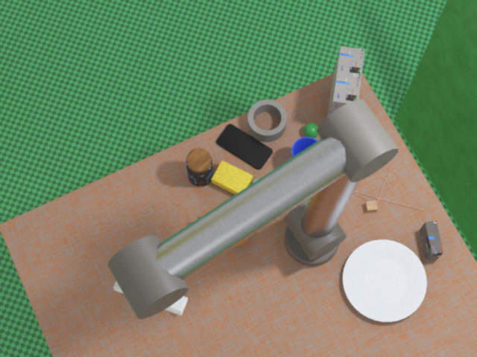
Work out how far the box near 431,241 is from the camera's viewpoint.
Answer:
Around 215 centimetres.
Tell me the distance between the camera and pixel 19,33.
Answer:
Around 323 centimetres.
Tell me the distance between the ball near 311,130 and the block near 371,207.
Answer:
Around 26 centimetres.
Work out how far the block near 371,207 is from the camera's viewpoint.
Answer:
Around 224 centimetres.
Give me the range from the camera to the ball near 311,130.
Answer:
Around 229 centimetres.
What's the depth to the jar near 199,167?
Answer:
Around 217 centimetres.
